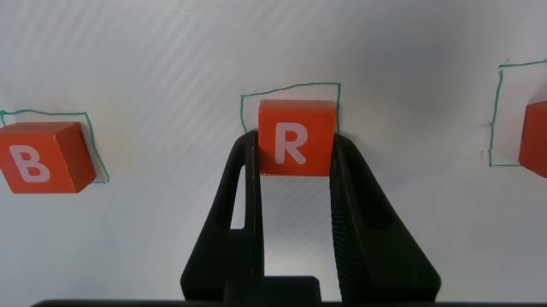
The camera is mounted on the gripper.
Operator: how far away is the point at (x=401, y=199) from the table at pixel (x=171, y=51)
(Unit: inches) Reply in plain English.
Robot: They're about 4.9 inches apart.
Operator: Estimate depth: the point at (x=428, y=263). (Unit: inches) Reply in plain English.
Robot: About 2.7 inches.
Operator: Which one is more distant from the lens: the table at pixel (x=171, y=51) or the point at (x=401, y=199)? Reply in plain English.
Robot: The point at (x=401, y=199) sits farther back.
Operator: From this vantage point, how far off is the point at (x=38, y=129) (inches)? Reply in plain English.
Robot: Depth: 4.5 inches.
